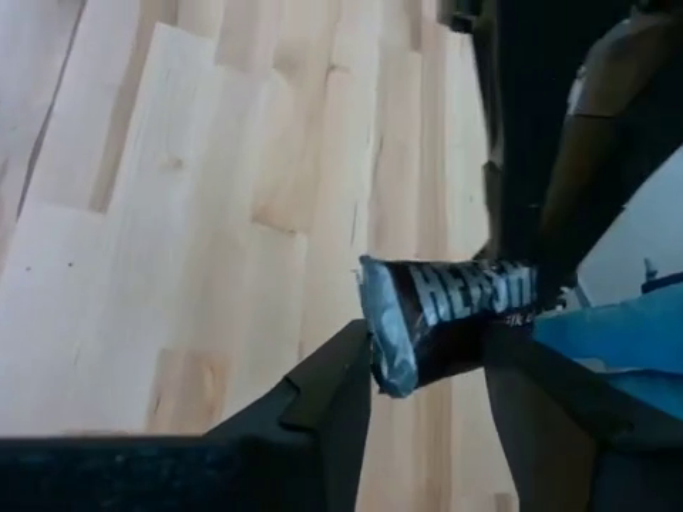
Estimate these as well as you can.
Query: Give me the depth of the surface at 10,273. A rough figure will do.
Result: It's roughly 28 centimetres from the lens.
Query: How far back from the lens is the surface at 253,206? A rough figure will do.
Result: Roughly 34 centimetres from the viewpoint.
Query: From where the camera sits, does the surface at 394,141 lie nearer than the surface at 244,242? Yes or no?
Result: no
